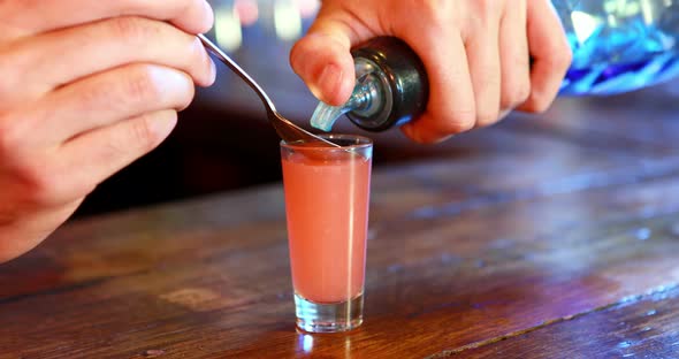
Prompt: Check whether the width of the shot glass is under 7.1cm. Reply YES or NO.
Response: YES

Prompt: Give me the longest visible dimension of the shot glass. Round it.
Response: 9cm

